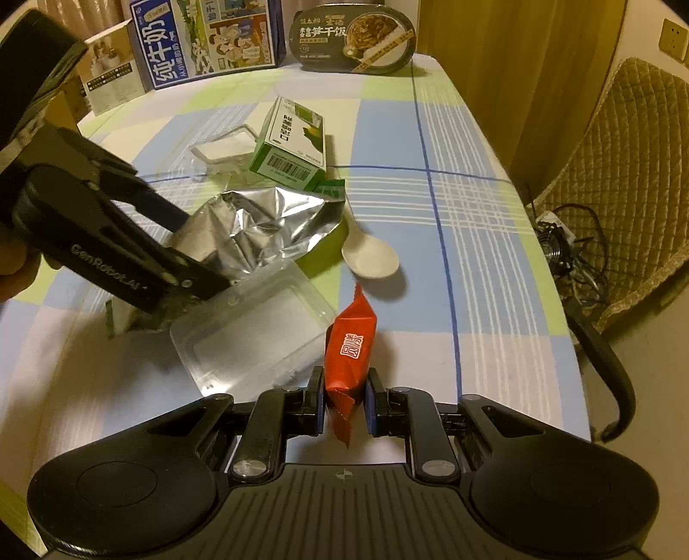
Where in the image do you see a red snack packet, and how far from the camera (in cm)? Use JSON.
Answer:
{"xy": [351, 344], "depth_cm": 12.8}

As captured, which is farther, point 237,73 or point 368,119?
point 237,73

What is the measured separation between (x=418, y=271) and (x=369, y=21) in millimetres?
449

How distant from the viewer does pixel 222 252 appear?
0.595 feet

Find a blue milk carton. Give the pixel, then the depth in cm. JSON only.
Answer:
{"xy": [206, 38], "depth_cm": 41.4}

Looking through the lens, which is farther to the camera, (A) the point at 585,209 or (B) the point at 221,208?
(A) the point at 585,209

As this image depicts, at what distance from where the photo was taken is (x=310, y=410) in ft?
0.31

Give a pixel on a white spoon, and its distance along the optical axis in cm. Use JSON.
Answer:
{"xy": [370, 258], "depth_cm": 21.5}

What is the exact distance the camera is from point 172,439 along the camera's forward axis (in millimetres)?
61

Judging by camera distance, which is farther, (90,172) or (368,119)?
(368,119)

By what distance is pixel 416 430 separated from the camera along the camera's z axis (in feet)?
0.24

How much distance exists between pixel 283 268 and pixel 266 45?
1.732ft

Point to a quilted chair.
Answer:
(637,181)

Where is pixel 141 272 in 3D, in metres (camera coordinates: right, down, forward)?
(-0.091, -0.011, 0.126)

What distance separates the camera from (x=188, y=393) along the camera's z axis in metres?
0.18

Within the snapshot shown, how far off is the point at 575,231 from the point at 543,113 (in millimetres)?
311

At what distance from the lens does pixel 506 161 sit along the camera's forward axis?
74.2 cm

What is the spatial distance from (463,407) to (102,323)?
0.26 meters

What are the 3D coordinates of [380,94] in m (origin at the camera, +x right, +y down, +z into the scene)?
(0.054, -0.292, 0.396)

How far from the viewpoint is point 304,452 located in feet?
0.53

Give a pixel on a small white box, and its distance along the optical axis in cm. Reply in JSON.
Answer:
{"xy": [110, 73], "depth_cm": 40.7}

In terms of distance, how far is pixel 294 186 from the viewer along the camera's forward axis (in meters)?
0.25

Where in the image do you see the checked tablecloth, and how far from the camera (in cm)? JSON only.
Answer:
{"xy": [473, 215], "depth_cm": 25.9}
